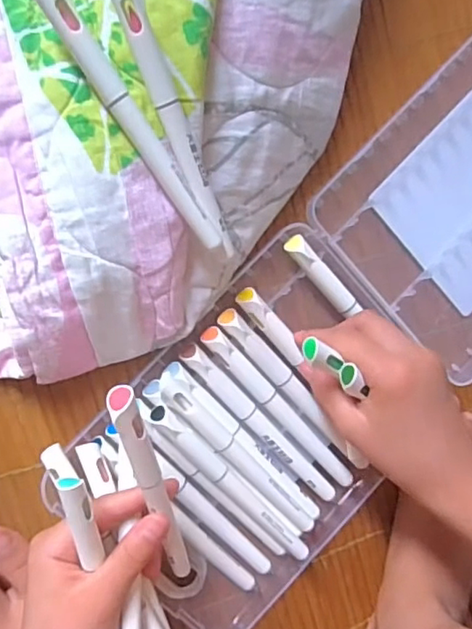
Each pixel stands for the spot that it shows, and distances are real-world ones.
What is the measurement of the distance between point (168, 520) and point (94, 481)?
0.159 ft

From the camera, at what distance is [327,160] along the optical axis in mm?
352

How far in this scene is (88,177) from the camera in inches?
10.21

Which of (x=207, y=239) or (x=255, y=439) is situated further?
(x=255, y=439)

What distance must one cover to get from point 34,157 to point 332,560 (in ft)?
0.987

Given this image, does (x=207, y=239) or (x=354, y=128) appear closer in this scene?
(x=207, y=239)

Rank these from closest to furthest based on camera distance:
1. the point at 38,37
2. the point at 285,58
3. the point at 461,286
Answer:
the point at 38,37
the point at 285,58
the point at 461,286

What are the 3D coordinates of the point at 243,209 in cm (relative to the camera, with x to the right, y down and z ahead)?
(0.4, -5.6, 31.2)

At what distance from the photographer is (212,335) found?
0.318m

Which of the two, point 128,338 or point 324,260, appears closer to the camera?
point 128,338

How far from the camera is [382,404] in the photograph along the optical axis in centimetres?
28.2

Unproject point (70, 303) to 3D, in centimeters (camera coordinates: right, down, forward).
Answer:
(-8.0, -0.5, 27.2)

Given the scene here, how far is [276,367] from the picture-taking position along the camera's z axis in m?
0.333

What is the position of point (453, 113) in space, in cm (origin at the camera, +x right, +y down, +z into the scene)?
(13.6, -12.5, 37.0)

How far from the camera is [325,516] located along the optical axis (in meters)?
0.356

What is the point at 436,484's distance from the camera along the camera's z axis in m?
0.277

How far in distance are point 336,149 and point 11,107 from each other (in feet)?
0.615

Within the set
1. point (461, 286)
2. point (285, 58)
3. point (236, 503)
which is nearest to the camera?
point (285, 58)

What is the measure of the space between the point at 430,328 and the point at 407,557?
0.473 ft

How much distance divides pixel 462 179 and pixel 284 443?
203 millimetres

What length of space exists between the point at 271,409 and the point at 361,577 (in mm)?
144

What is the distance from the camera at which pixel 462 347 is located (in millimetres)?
381

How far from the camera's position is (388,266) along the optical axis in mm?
367
